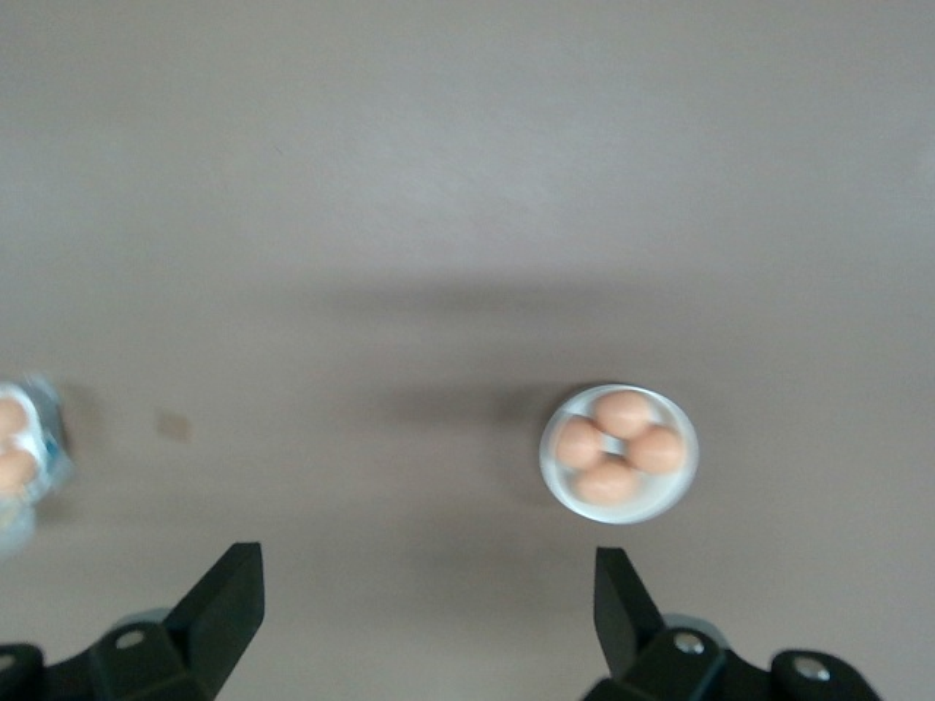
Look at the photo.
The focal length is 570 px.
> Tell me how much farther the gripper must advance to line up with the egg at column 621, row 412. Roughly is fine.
280 millimetres
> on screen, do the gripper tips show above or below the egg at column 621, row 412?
below
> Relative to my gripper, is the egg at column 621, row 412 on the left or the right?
right
